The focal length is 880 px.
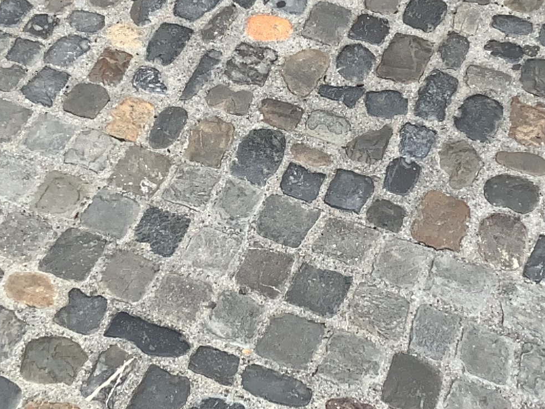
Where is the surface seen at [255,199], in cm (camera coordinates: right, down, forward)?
(-3, -1, 167)

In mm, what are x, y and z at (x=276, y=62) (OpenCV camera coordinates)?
(8, -299, 1841)

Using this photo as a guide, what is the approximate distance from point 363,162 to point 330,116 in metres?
0.13

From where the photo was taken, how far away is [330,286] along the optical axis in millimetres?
1570

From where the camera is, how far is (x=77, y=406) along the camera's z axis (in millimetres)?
1440

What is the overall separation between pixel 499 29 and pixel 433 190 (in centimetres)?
45

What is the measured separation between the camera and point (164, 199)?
5.49 feet

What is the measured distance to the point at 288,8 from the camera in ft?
6.31

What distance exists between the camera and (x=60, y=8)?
6.34 feet

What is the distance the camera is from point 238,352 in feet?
4.91

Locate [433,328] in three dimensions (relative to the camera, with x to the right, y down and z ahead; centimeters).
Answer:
(28, 21, 153)

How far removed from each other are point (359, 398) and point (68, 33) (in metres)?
1.00

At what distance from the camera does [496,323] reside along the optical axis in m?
1.53

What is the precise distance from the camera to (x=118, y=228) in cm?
164

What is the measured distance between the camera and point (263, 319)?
153 cm
